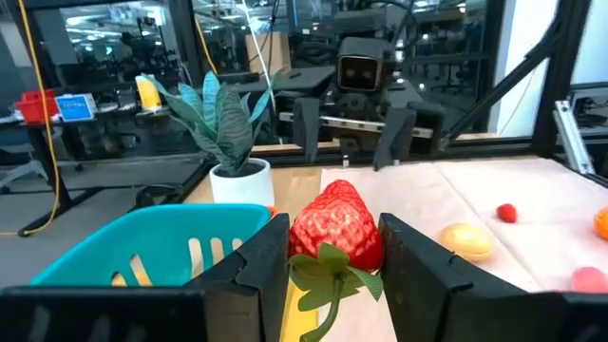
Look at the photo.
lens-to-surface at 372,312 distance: 298 millimetres
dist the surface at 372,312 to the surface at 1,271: 2397 millimetres
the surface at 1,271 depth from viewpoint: 1774 millimetres
